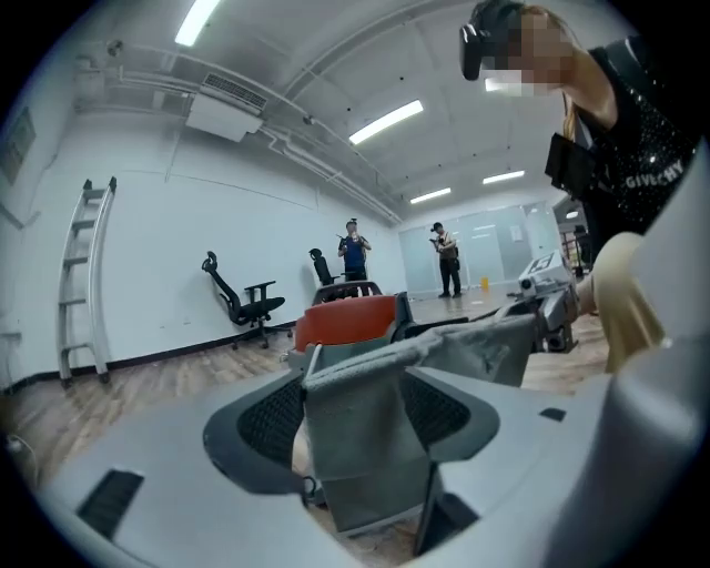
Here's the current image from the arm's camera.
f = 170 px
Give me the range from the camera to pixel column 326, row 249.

Approx. 3.38m

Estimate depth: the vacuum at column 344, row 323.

Approx. 0.26m

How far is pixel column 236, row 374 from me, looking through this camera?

Approx. 0.94m

